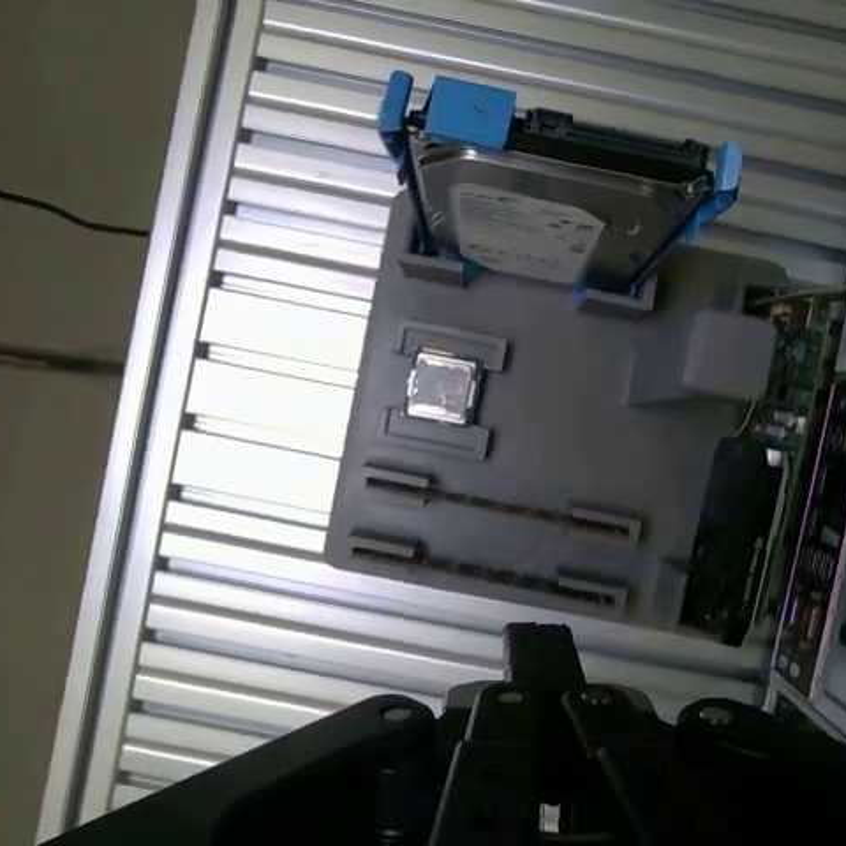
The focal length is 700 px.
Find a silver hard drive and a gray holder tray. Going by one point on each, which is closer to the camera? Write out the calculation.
Silver hard drive: pixel (526, 222), depth ≈ 27.7 cm
Gray holder tray: pixel (540, 425), depth ≈ 36.9 cm
Compare the depths: 27.7 < 36.9
Closer to the camera: silver hard drive
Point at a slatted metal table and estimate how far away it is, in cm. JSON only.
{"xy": [277, 372], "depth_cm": 37.7}
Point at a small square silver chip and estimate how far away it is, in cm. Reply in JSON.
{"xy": [443, 386], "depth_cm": 35.8}
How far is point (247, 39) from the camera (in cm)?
37.4
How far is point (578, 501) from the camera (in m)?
0.370
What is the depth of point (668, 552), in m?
0.371
